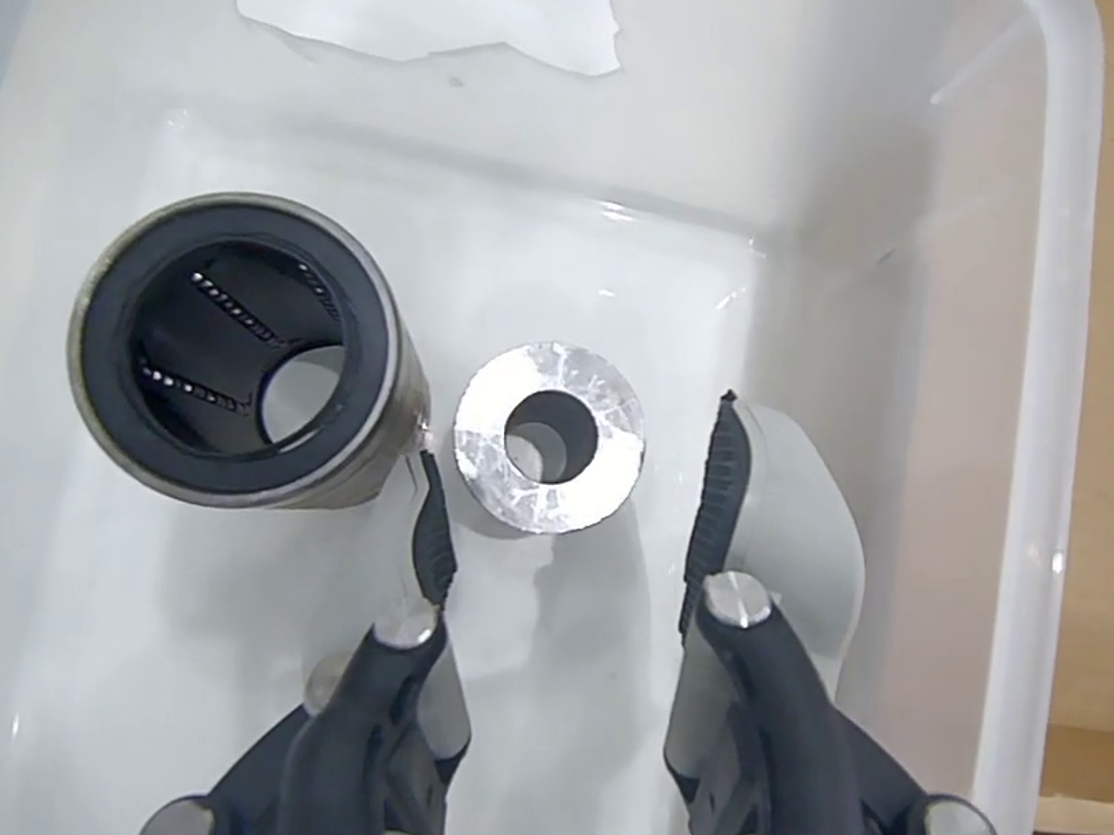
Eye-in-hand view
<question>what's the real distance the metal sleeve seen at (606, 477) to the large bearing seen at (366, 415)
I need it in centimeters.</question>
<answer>Roughly 4.8 cm.</answer>
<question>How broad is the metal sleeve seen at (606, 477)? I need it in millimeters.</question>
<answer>I'd say 38 mm.</answer>
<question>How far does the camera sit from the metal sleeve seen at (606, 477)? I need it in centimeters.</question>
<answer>Roughly 13.2 cm from the viewpoint.</answer>
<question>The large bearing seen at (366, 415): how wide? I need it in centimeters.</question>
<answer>Best guess: 5.3 cm.</answer>
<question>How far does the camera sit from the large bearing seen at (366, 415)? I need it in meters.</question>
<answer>I'd estimate 0.106 m.</answer>
